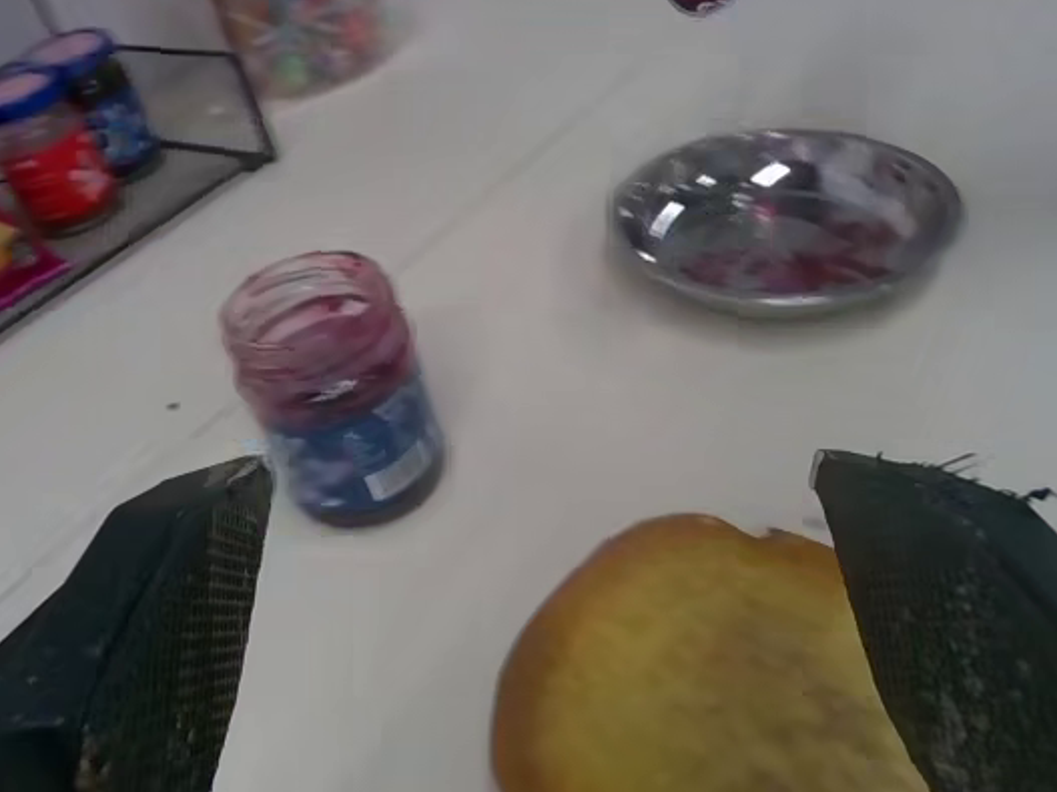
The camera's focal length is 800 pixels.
Seen in the photo, is the bread slice at (696, 736) positioned left or right of the jam jar at (317, 341)?
right
Horizontal direction for moving the metal bowl at (769, 221) to the jam jar at (317, 341)? (left/right)
left
If the jam jar at (317, 341) is the reference, is the metal bowl at (769, 221) closer to the camera or farther away?
farther
To drag the bread slice at (696, 736) across to the jam jar at (317, 341), does it go up or down in the image?
up
Judging by the image, which way, down or up, should the metal bowl at (769, 221) go to reach the jam jar at (317, 341)?
down
